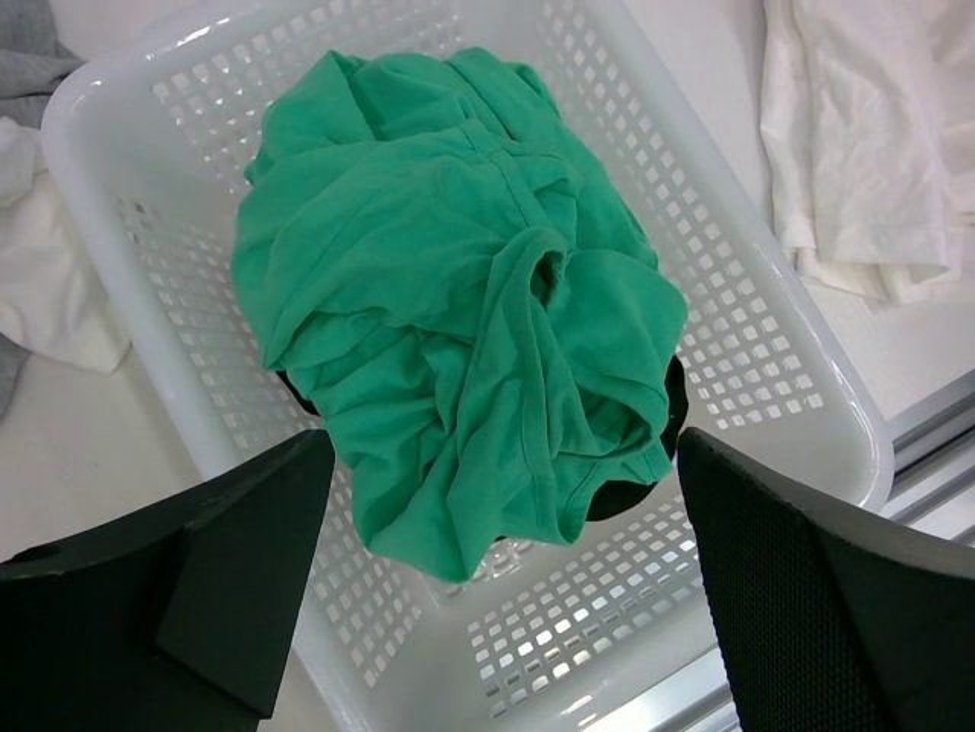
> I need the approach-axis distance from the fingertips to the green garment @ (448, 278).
About 9.0 cm.
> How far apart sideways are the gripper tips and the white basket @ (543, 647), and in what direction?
My estimate is 2.1 cm right.
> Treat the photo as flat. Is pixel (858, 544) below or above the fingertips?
Pixel (858, 544) appears below the fingertips in the photo.
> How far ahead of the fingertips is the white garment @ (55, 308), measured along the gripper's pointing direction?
14.8 cm or so.
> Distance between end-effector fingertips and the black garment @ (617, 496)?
Around 17.5 cm, I'd say.
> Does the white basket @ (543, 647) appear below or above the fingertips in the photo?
In the photo, the white basket @ (543, 647) is below the fingertips.
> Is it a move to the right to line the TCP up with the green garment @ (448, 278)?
No
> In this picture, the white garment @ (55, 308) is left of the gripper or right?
Left for the white garment @ (55, 308).
